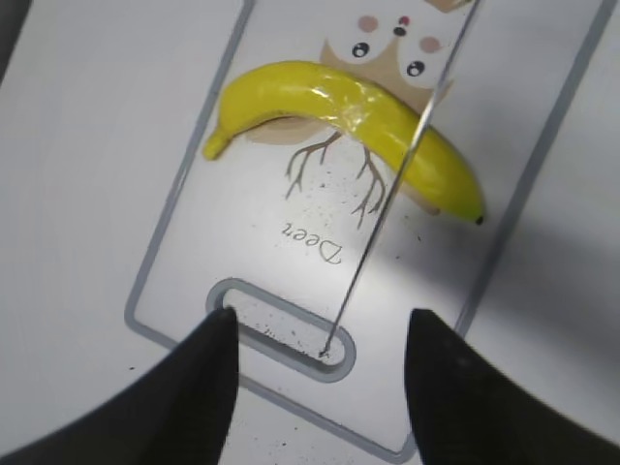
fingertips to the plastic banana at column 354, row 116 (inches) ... 7.4
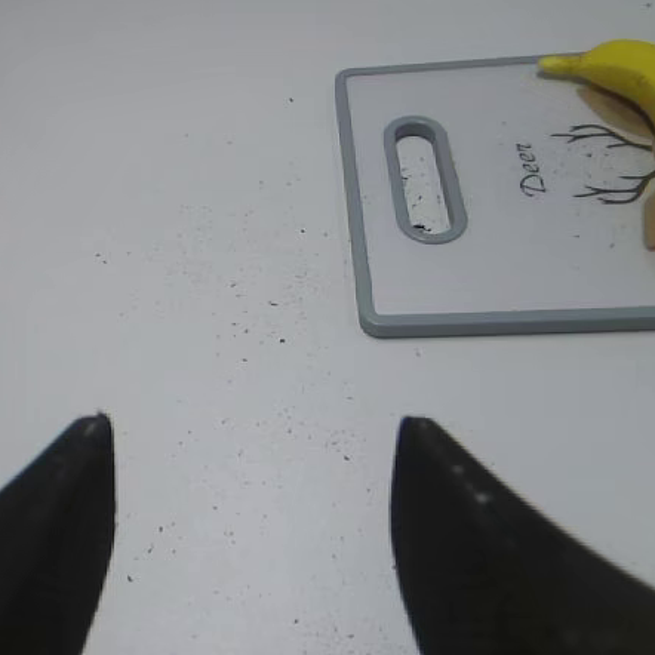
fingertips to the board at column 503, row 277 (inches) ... 12.3
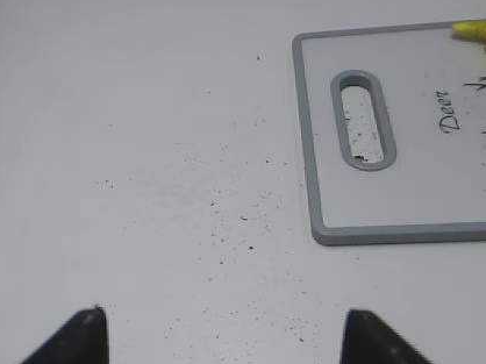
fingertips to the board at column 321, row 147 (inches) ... 13.1
